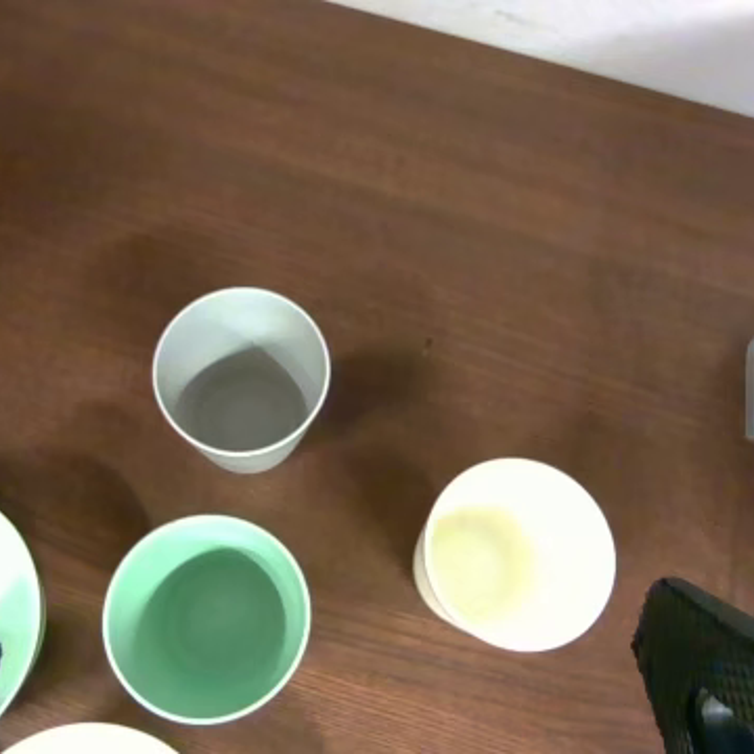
> How much more forward travel do the fingers need to be level with the white cup @ column 244, row 355 (inches)? Just the number.
10.1
> does the gripper need to shift right to line up with the green cup @ column 206, row 614
Write 1 for yes and 0 for no.
0
> In the left-right direction, how far is the white cup @ column 244, row 355 from the fingers (inches)? Just the number. Count right as positive.
-1.6
> Report the distance the green cup @ column 206, row 614 lies ahead of the fingertips along the gripper's heading. Give it in inches. Just the number.
7.0
